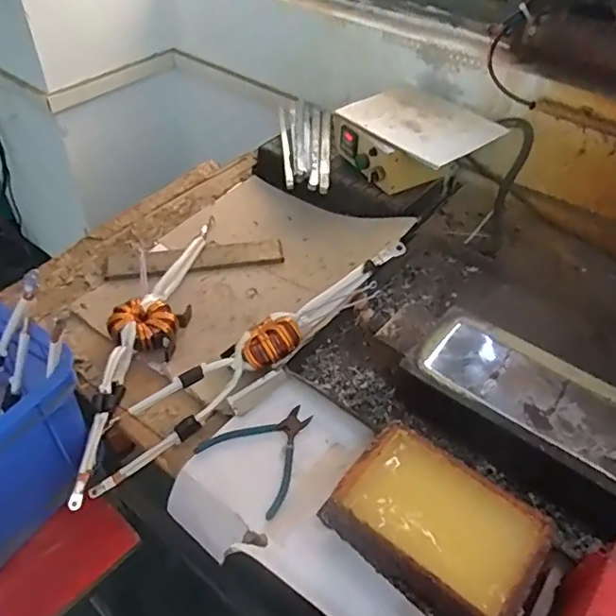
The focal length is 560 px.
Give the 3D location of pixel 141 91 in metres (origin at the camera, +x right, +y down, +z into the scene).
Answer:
(-0.447, -0.582, 1.499)

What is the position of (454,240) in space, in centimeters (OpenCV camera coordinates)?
(26.8, -12.3, 101.9)

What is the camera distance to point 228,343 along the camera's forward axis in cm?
84.6

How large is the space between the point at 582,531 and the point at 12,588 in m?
0.654

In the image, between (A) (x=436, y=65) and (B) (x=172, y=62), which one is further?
(B) (x=172, y=62)

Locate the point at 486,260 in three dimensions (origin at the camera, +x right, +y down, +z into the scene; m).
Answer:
(0.313, -0.084, 0.983)

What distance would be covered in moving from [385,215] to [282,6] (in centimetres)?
63.7

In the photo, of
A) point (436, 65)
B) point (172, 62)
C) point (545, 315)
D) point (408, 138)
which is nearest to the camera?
point (545, 315)

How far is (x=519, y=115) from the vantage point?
1028mm

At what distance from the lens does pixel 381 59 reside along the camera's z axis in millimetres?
1166

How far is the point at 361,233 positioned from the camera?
39.19 inches

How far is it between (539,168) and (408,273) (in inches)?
14.29

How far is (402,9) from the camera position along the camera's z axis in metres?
1.173

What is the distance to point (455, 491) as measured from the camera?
1.947 feet

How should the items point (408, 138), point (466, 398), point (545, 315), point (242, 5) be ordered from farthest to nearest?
point (242, 5)
point (408, 138)
point (545, 315)
point (466, 398)

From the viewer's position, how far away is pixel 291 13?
4.266 ft

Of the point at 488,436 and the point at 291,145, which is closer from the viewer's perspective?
the point at 488,436

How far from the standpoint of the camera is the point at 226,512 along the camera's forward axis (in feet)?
2.096

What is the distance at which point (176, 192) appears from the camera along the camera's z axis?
3.613 ft

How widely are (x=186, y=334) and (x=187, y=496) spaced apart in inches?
10.91

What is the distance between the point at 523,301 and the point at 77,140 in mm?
1264

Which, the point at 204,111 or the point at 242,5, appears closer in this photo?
the point at 242,5

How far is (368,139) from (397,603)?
75.5 centimetres
